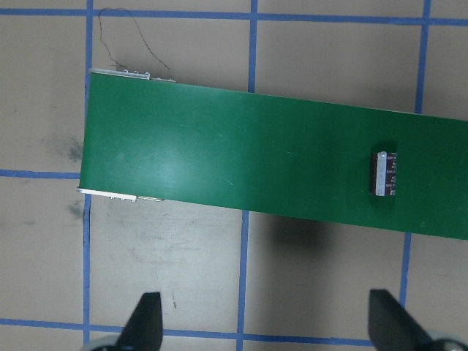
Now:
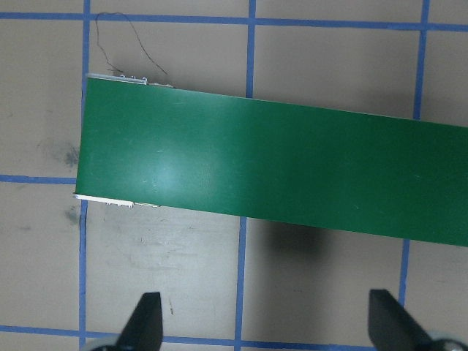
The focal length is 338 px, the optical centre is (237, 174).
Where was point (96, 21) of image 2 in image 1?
[99, 17]
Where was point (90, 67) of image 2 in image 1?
[93, 62]
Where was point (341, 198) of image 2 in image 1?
[342, 192]
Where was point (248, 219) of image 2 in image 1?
[250, 213]
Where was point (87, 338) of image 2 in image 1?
[91, 332]
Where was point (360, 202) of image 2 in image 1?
[361, 195]
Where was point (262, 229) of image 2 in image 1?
[264, 223]
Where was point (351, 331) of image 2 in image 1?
[352, 324]
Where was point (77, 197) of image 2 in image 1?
[81, 191]
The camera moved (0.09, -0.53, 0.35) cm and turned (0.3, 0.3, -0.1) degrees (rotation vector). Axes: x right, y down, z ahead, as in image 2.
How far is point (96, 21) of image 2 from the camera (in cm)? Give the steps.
Match in image 1: (99, 17)
Lens distortion: small
With the camera's turn undone = (99, 17) rotated by (-0.3, -0.3, 0.1) degrees = (98, 19)
Disparity in x = 98 − 96 = 2 px, too small to triangulate
Estimated depth ≈ 49.4 cm
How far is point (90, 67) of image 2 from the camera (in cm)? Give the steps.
Match in image 1: (93, 62)
Lens distortion: small
With the camera's turn undone = (93, 62) rotated by (-0.3, -0.3, 0.1) degrees = (91, 63)
Disparity in y = 63 − 67 = -4 px, too small to triangulate
Estimated depth ≈ 49.8 cm
